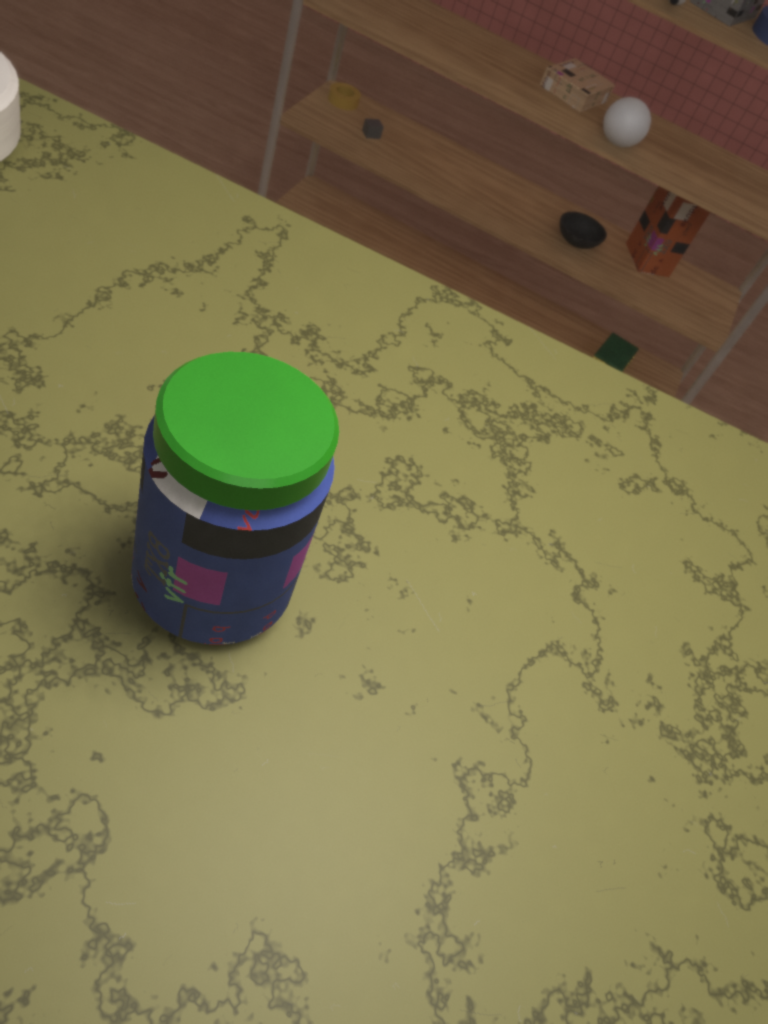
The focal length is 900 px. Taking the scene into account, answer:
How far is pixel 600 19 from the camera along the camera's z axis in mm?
2348

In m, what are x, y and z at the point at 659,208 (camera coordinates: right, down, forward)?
(0.444, -0.490, 1.448)

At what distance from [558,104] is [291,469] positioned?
4.173 ft

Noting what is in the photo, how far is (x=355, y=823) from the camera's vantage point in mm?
314

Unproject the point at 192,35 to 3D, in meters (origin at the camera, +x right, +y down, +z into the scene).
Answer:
(-0.506, -1.259, 2.372)

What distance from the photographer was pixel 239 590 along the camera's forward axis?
30.7cm

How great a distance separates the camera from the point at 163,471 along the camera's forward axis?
28.1cm

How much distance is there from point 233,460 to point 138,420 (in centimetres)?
14.6

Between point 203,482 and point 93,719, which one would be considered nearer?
point 203,482

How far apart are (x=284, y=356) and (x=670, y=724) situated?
249 millimetres

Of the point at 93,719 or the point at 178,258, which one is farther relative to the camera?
the point at 178,258

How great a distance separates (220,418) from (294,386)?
0.030 meters

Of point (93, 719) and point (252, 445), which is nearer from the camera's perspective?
point (252, 445)

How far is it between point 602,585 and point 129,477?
216 mm

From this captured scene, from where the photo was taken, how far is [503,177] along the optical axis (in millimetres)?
1568

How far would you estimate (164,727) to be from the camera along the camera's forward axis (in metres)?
0.317

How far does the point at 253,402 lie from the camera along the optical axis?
0.286 m

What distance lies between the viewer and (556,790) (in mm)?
343

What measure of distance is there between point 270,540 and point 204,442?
39mm

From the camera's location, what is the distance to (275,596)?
324 millimetres

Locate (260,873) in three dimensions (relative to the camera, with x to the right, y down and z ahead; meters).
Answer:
(-0.041, 0.119, 0.296)

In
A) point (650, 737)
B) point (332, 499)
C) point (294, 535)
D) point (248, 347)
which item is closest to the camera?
point (294, 535)

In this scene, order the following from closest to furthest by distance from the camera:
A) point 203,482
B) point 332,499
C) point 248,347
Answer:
point 203,482, point 332,499, point 248,347
